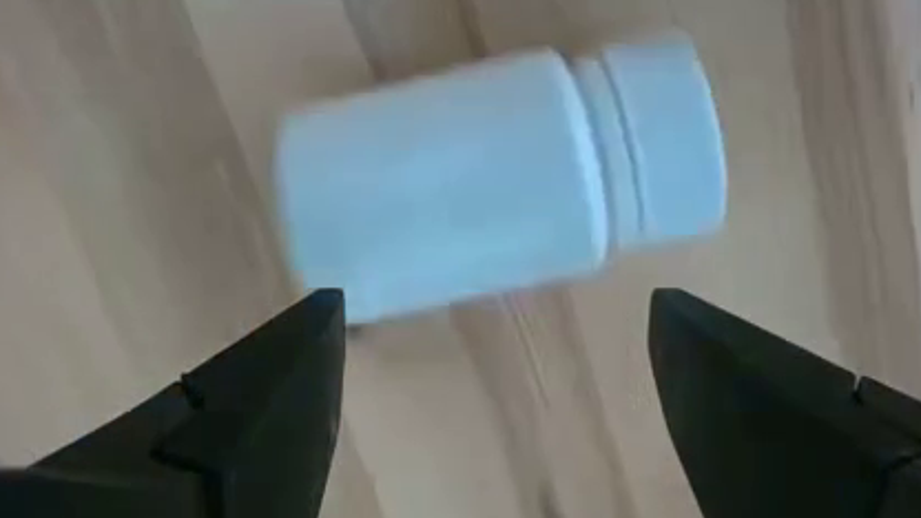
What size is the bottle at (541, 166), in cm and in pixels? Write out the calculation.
True size ≈ 7.4 cm
Edge pixels: (285, 222), (717, 128)
Apparent size = sqrt((717 - 285)^2 + (222 - 128)^2) = 442 px
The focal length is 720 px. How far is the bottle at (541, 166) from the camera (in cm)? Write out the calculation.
Distance = focal length * true size / apparent size = 720 * 7.4 / 442 = 12.1 cm
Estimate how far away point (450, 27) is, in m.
0.144
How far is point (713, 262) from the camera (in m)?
0.155
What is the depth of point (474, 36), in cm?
14.4
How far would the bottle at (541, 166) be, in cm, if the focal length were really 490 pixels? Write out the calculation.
Distance = focal length * true size / apparent size = 490 * 7.4 / 442 = 8.2 cm
